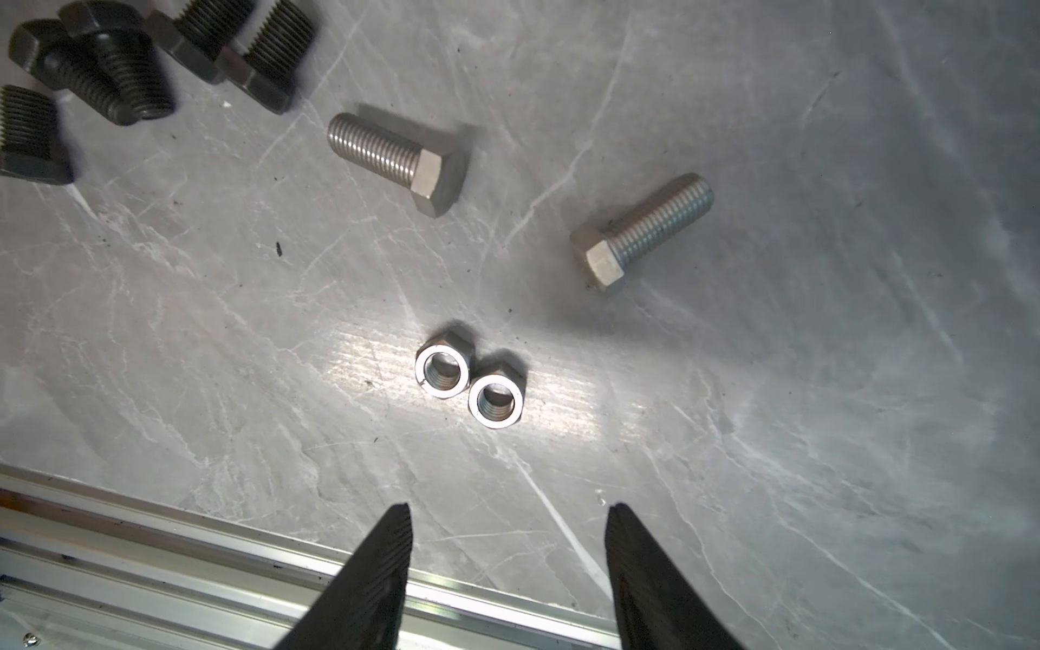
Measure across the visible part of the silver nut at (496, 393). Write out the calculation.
Real size: about 2.7 cm
Edge pixels: (494, 428), (499, 362)
Size in pixels = sqrt((499 - 494)^2 + (428 - 362)^2) = 66 px
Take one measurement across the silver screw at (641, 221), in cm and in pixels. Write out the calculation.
Real size: about 5.1 cm
Edge pixels: (583, 266), (701, 177)
Size in pixels = sqrt((701 - 583)^2 + (266 - 177)^2) = 148 px
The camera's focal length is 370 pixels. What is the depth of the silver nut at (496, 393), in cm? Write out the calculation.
Distance from the camera = focal length * real size / size in pixels = 370 * 2.7 / 66 = 15.1 cm
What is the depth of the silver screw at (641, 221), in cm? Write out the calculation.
Distance from the camera = focal length * real size / size in pixels = 370 * 5.1 / 148 = 12.7 cm
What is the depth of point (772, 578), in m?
0.175
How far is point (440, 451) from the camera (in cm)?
17.9
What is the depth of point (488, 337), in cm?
16.3
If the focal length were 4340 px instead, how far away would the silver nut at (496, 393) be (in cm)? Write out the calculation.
Distance from the camera = focal length * real size / size in pixels = 4340 * 2.7 / 66 = 177.5 cm
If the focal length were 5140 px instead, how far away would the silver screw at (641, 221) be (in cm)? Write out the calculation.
Distance from the camera = focal length * real size / size in pixels = 5140 * 5.1 / 148 = 177.1 cm
